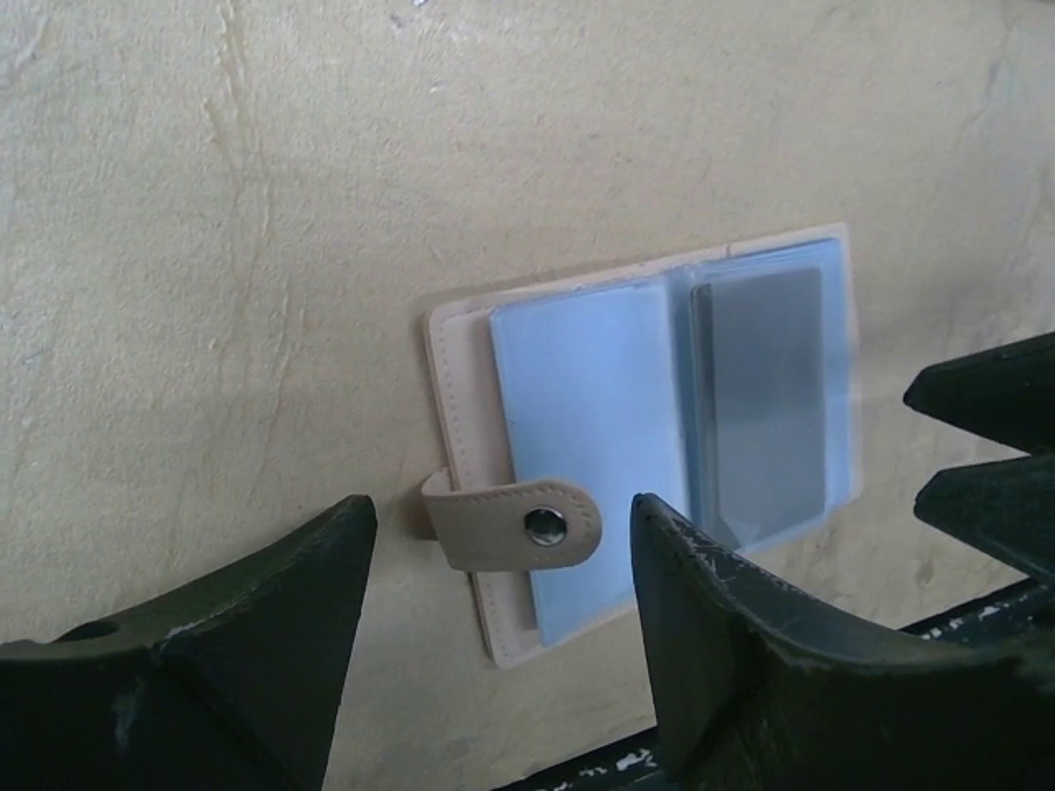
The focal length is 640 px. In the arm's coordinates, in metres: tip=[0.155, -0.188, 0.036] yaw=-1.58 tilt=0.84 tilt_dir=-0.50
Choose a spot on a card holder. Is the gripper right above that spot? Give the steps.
Card holder: at (590, 391)
Spot straight below the gripper: (500, 509)
Gap right in the image ≈ 0.034 m
Gap up in the image ≈ 0.025 m
Image right, in the arm's axes = (cos(yaw), sin(yaw)) = (cos(-1.58), sin(-1.58)) = (-0.009, -1.000)
Image up, in the arm's axes = (-sin(yaw), cos(yaw)) = (1.000, -0.009)
Move = gap right * image right + gap up * image up = 0.034 * (-0.009, -1.000) + 0.025 * (1.000, -0.009) = (0.025, -0.034) m
Target = tip + move = (0.155, -0.188) + (0.025, -0.034) = (0.180, -0.222) m
Distance to move = sqrt(0.025^2 + (-0.034)^2) = 0.042 m
Lined up (within 0.02 m)? 0.042 >= 0.02, so no
